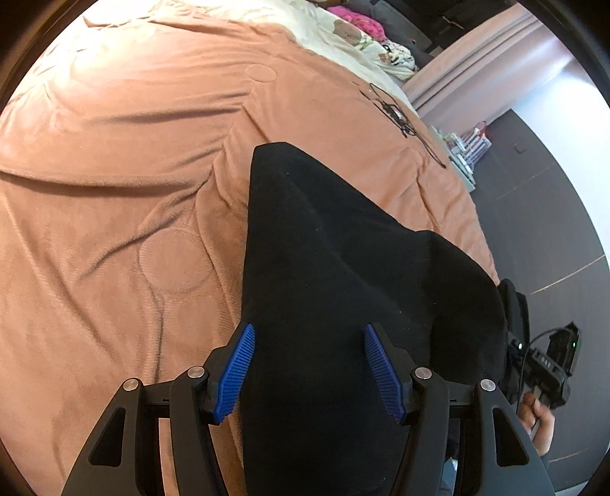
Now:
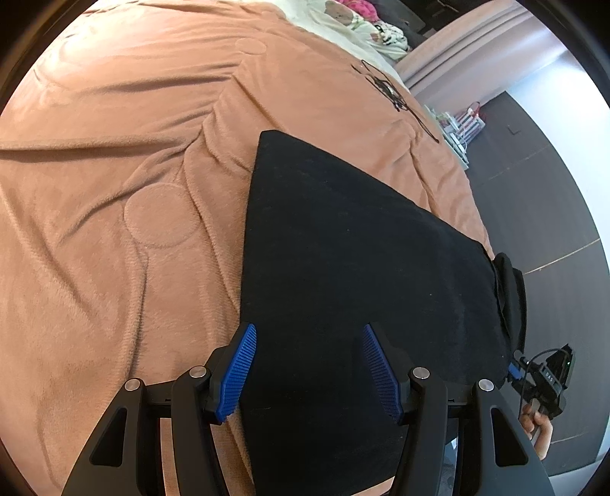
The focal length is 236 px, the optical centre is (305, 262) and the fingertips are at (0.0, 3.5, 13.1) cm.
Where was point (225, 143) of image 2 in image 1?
[235, 186]
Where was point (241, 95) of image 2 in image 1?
[251, 129]
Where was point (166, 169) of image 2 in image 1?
[178, 214]
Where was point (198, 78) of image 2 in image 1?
[208, 110]
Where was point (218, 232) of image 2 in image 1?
[229, 281]
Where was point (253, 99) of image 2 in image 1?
[263, 134]
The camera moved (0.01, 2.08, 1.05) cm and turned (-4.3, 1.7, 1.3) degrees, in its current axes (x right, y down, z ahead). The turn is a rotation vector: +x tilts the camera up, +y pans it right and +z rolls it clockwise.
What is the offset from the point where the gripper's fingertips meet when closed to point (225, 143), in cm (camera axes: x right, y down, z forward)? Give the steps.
Match in image 1: (235, 186)
Lens distortion: too large to triangulate
Depth ≈ 17.2 cm
Right of the camera ≈ -6.8 cm
Down from the camera ≈ -10.0 cm
From the fingertips = (right, down, depth) − fingertips = (-6.8, -10.0, 17.2) − (0.0, 3.5, 13.1) = (-6.8, -13.5, 4.1) cm
Between the fingers? no
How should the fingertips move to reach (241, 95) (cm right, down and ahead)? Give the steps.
Match in image 1: (251, 129)
Lens distortion: too large to triangulate
Depth ≈ 20.3 cm
Right of the camera ≈ -7.1 cm
Down from the camera ≈ -18.3 cm
From the fingertips = (right, down, depth) − fingertips = (-7.1, -18.3, 20.3) − (0.0, 3.5, 13.1) = (-7.1, -21.8, 7.2) cm
Between the fingers? no
